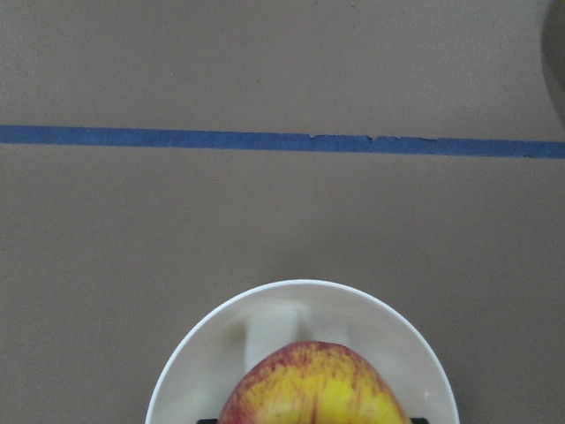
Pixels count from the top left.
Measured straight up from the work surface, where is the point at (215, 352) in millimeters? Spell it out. Seventeen millimetres.
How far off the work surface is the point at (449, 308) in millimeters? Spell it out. Zero millimetres.
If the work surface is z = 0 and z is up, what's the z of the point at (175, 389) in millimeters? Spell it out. Thirty-three millimetres.
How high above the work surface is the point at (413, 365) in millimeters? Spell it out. Twenty-five millimetres.
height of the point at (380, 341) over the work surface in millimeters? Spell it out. Seventeen millimetres.
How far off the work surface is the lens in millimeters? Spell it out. Two hundred five millimetres.
